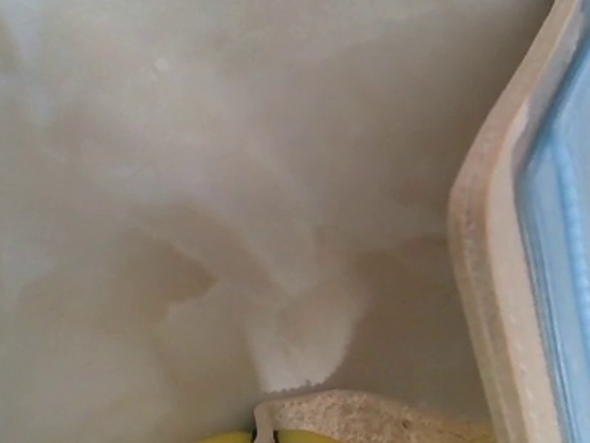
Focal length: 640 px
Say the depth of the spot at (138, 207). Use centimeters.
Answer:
Roughly 7.7cm.
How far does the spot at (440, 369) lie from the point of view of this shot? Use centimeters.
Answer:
Its depth is about 10.8cm.
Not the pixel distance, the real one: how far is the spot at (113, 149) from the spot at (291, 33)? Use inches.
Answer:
Roughly 1.1in in a straight line.
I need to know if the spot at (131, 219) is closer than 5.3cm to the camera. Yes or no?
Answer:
no
